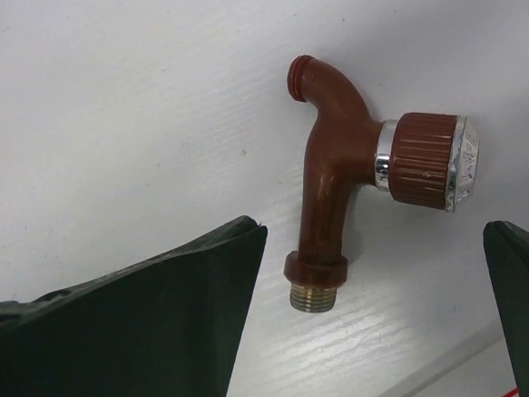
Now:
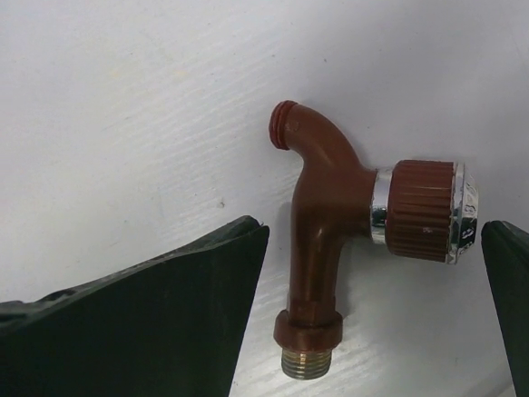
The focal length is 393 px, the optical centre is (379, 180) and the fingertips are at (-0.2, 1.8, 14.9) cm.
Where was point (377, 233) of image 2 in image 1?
[381, 178]
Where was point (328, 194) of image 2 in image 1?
[338, 144]
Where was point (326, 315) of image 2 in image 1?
[332, 256]
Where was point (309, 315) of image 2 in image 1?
[317, 254]
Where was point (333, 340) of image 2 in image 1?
[338, 279]
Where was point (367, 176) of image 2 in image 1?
[374, 127]
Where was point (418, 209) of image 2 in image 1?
[420, 157]
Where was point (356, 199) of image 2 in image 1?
[363, 148]
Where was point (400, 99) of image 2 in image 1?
[413, 58]
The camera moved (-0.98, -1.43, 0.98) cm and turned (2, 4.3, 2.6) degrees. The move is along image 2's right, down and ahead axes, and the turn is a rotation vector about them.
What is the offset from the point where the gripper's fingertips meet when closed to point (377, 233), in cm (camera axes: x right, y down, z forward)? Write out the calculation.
Same point in image 1: (381, 178)
Lens distortion: small
Corrected for the turn = (381, 178) rotated by (-2, -4.3, -2.6) degrees = (352, 192)
Shift in y = 192 - 233 = -41 px
Pixels from centre = 192 - 180 = 12 px
Depth = (focal length * move down - pixels from centre * move ahead) / shift = (393 * (-1.43) - 12 * 0.98) / (-41) = (-561.99 - 11.76) / (-41) = -573.75 / (-41) = 14.0 cm
Right of the camera = (x - centre x) * depth / focal length = (377 - 379) * 14.0 / 393 = -0.1 cm
Down from the camera = (y - centre y) * depth / focal length = (233 - 180) * 14.0 / 393 = 1.9 cm
From the fingertips = (right, down, depth) - fingertips = (-0.1, 1.9, 14.0) - (-0.2, 1.8, 14.9) = (0.1, 0.1, -0.9) cm
Would closing now pinch that exact spot? yes
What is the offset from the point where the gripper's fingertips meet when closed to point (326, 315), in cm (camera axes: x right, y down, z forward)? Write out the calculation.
Same point in image 1: (332, 256)
Lens distortion: small
Corrected for the turn = (332, 256) rotated by (-2, -4.3, -2.6) degrees = (305, 274)
Shift in y = 274 - 315 = -41 px
Pixels from centre = 274 - 180 = 94 px
Depth = (focal length * move down - pixels from centre * move ahead) / shift = (393 * (-1.43) - 94 * 0.98) / (-41) = (-561.99 - 92.12) / (-41) = -654.11 / (-41) = 16.0 cm
Right of the camera = (x - centre x) * depth / focal length = (326 - 379) * 16.0 / 393 = -2.2 cm
Down from the camera = (y - centre y) * depth / focal length = (315 - 180) * 16.0 / 393 = 5.5 cm
From the fingertips = (right, down, depth) - fingertips = (-2.2, 5.5, 16.0) - (-0.2, 1.8, 14.9) = (-2.0, 3.7, 1.1) cm
Would closing now pinch that exact spot? no
